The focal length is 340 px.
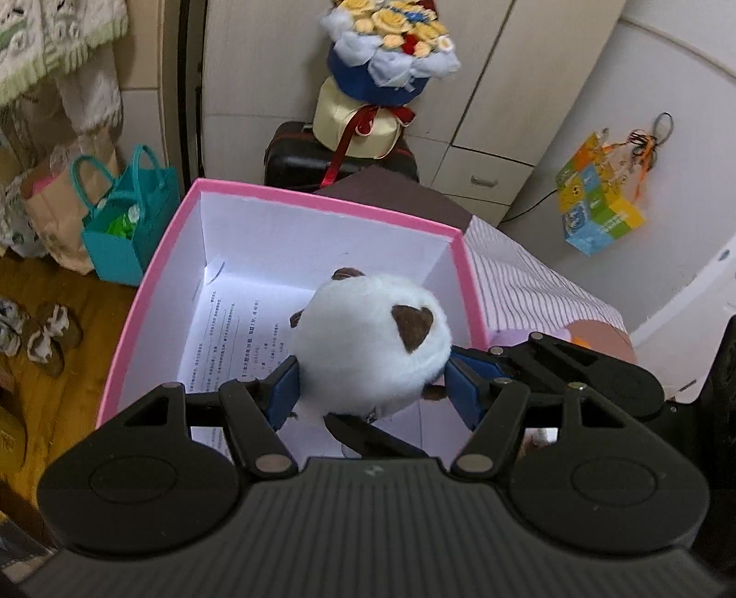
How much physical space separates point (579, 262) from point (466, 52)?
0.631m

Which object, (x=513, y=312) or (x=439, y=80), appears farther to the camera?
(x=439, y=80)

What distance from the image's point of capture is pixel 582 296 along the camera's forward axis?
0.448 metres

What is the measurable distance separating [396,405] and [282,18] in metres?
0.796

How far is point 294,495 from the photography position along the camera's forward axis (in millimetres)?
51

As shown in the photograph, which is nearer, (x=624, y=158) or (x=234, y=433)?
(x=234, y=433)

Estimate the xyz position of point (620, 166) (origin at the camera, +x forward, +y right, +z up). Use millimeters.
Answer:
(607, 579, 271)

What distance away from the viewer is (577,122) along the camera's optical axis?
83.6 cm

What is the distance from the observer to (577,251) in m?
0.833

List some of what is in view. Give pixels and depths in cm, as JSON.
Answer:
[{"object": "bouquet", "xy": [391, 41], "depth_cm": 44.8}, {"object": "open pink box", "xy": [321, 202], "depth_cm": 23.5}, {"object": "teal bag", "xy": [123, 221], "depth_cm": 70.2}, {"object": "black suitcase", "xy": [294, 156], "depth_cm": 67.5}, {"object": "white plush toy", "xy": [368, 340], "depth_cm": 12.8}]

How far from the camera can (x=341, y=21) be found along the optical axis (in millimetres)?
427

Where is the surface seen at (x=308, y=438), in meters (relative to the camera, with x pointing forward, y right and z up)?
(0.223, -0.045, -0.109)

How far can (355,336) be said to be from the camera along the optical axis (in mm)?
130

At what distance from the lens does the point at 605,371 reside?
0.134m

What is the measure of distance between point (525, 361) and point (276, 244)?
0.200m

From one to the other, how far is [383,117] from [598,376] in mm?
628

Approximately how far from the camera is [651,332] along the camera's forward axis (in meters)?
0.617
